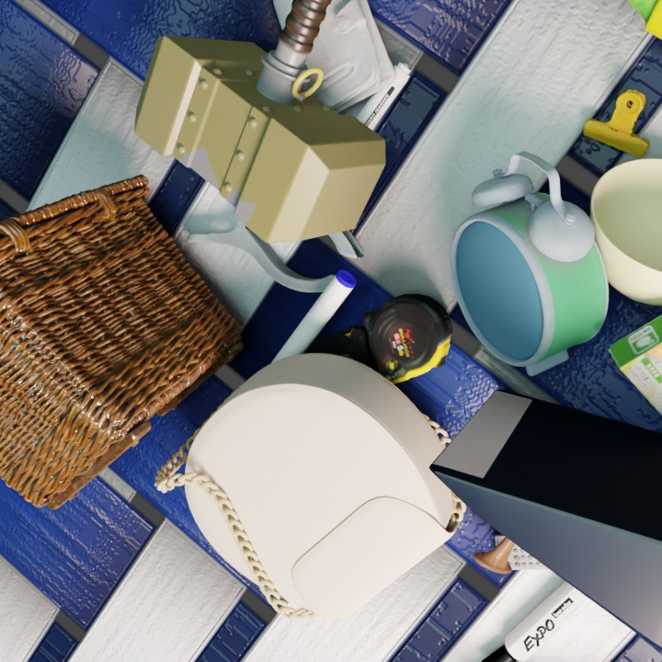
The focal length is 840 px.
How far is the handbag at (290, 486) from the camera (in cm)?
70.4
